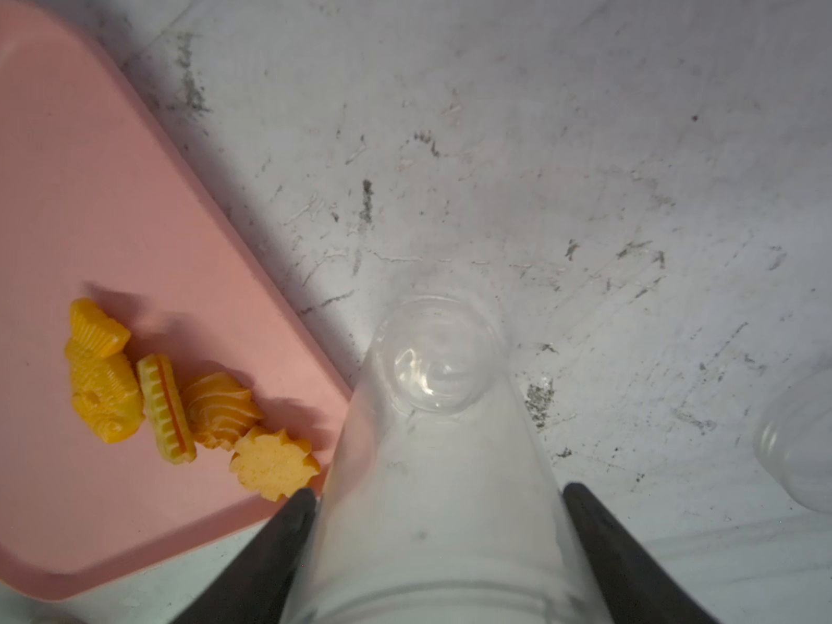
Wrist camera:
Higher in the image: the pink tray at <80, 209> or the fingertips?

The pink tray at <80, 209>

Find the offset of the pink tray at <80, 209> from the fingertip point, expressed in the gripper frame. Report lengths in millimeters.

Left 152 mm, up 55 mm and forward 85 mm

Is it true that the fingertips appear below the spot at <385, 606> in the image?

No

